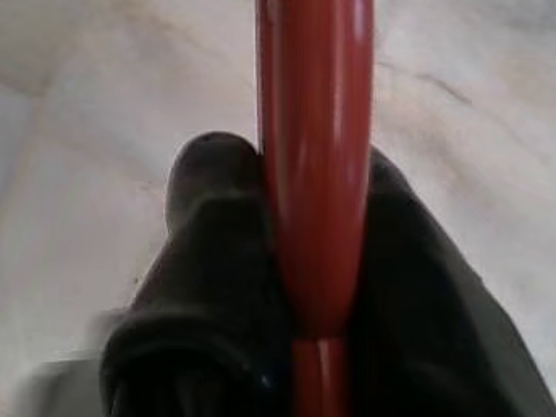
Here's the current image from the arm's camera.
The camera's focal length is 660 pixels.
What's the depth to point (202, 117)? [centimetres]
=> 62 centimetres
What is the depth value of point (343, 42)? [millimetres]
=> 57 millimetres
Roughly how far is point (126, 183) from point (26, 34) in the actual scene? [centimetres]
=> 18 centimetres
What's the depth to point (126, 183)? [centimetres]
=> 61 centimetres
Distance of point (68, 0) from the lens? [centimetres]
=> 61 centimetres
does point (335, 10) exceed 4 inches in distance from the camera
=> no
